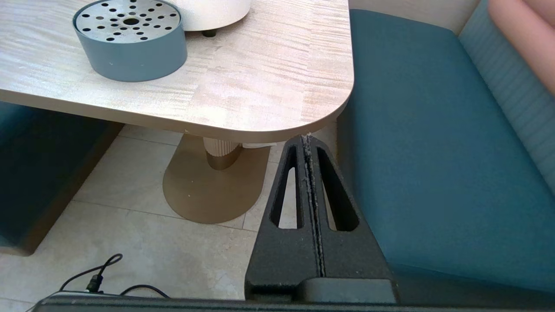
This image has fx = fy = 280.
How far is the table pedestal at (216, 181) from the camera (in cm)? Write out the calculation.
Real span ≈ 38.6 cm
Edges: (165, 174), (261, 188)
Span in pixels = √((261 − 165)² + (188 − 174)²) = 97 px
Distance from the camera = focal length × real span / span in pixels = 280 × 38.6 / 97 = 111.4 cm
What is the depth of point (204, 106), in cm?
32.5
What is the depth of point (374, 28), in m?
1.185
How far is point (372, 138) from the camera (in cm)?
77.3
